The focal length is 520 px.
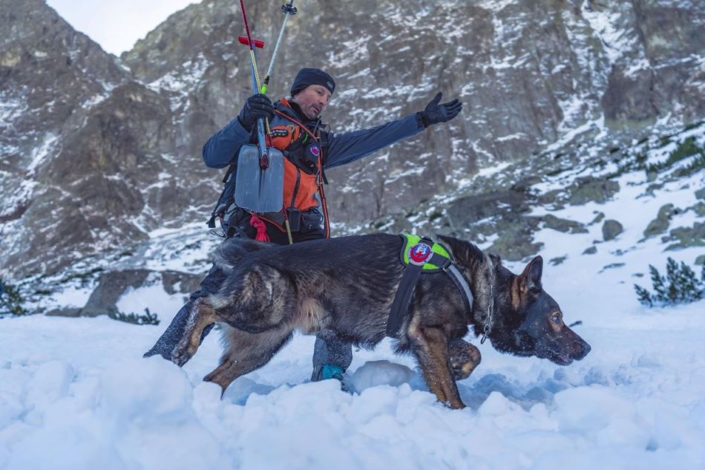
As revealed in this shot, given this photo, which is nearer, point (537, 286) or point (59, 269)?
point (537, 286)

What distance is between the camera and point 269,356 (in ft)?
12.8

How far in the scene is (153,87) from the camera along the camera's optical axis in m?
78.8

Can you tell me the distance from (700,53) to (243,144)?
5513cm

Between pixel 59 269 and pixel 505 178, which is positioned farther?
pixel 59 269

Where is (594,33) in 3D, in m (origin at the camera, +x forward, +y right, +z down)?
(57.84, 26.71, -22.17)

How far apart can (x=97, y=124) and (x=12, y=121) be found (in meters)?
13.4

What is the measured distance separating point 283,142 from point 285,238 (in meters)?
0.81

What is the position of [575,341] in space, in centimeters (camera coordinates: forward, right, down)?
(382, 162, 78)

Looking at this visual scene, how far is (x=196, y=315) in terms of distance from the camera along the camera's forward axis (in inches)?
129

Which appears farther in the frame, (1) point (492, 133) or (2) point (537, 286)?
(1) point (492, 133)

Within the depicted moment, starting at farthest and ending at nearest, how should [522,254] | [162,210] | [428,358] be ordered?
[162,210], [522,254], [428,358]

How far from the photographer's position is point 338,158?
495cm

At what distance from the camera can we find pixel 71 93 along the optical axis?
76062 mm

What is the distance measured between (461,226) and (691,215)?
32.7 feet

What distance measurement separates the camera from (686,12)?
4884cm

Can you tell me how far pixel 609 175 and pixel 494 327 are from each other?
23104 millimetres

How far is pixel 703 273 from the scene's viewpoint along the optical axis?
834cm

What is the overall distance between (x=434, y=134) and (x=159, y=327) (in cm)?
4859

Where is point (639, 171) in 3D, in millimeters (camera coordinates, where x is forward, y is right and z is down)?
(22312, 12194, -2713)

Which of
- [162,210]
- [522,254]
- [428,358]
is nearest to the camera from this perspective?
[428,358]

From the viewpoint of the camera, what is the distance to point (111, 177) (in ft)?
221

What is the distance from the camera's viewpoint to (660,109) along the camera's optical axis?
44.8 meters
